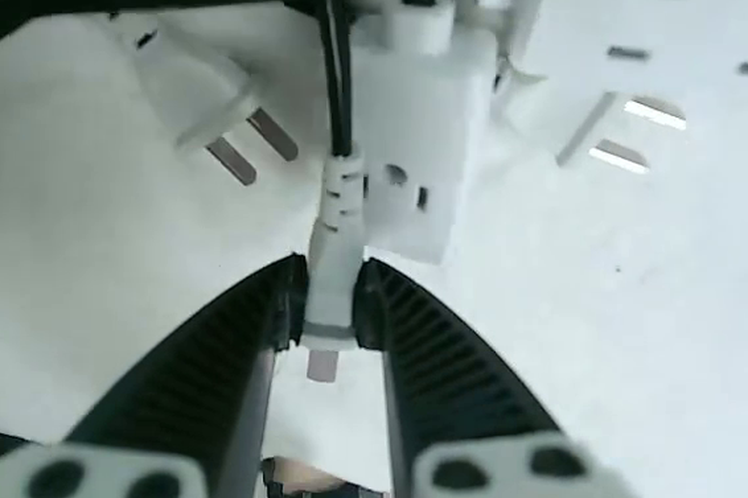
**Question:** Quick one: is the white socket block at (424, 68) under 50 millimeters wide? True or false?
**Answer:** True

